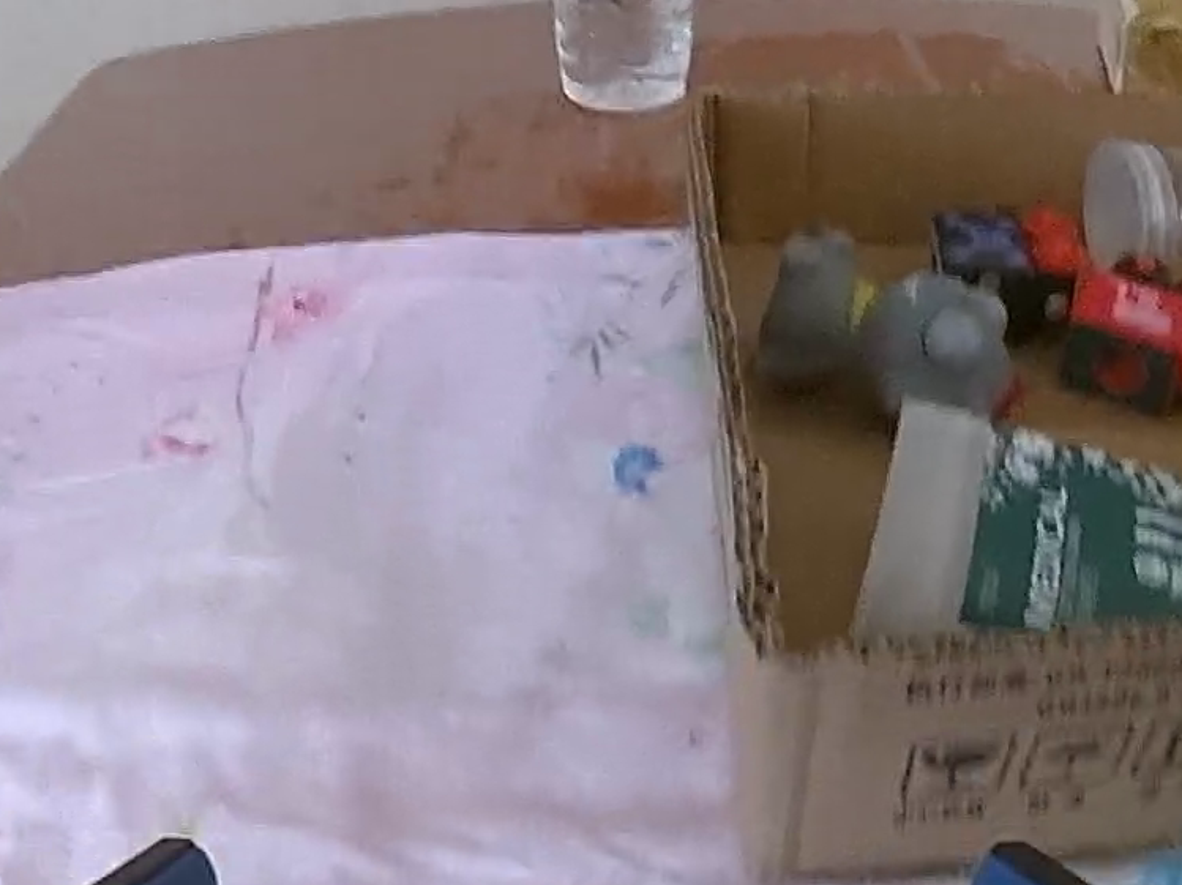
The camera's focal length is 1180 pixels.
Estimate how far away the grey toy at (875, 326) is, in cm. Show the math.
Actual size ≈ 6.5 cm
Opposite edges: (770, 299), (1008, 362)
Size in pixels = sqrt((1008 - 770)^2 + (362 - 299)^2) = 246 px
Depth = focal length * actual size / size in pixels = 1180 * 6.5 / 246 = 31.2 cm
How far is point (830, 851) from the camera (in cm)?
22.6
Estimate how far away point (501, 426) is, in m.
0.347
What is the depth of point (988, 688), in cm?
18.9
